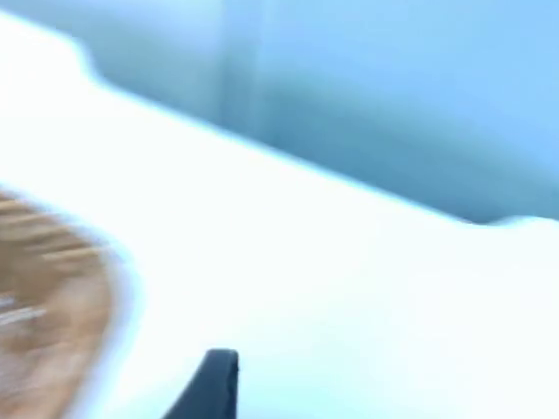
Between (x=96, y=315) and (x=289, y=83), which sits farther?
(x=289, y=83)

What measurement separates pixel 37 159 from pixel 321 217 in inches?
9.02

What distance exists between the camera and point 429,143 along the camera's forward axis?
1.711 feet

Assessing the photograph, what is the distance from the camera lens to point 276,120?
57.1 centimetres

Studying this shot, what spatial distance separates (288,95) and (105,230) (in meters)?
0.202

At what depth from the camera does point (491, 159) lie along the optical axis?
508 millimetres

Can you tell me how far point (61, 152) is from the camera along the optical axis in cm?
48.8

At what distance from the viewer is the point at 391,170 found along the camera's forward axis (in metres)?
0.560

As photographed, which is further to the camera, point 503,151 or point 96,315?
point 503,151

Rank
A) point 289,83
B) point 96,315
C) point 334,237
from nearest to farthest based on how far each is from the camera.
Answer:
point 96,315, point 334,237, point 289,83

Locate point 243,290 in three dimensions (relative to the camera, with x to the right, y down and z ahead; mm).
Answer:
(-26, 59, 439)

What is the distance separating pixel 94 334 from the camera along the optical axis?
15.66 inches

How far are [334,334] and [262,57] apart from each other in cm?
24.5

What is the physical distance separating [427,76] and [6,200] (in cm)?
31.6

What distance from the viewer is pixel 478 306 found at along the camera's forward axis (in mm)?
449

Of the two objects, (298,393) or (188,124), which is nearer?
(298,393)

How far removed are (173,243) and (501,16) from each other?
27.7 centimetres

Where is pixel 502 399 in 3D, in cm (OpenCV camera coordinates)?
(15.0, 12.8, 41.3)

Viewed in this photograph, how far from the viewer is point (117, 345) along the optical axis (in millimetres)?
408

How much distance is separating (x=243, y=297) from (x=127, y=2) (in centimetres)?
29.1

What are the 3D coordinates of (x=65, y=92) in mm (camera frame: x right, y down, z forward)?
(-182, -99, 520)

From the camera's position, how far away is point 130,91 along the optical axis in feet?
2.030

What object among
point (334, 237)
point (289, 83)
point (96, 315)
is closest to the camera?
point (96, 315)
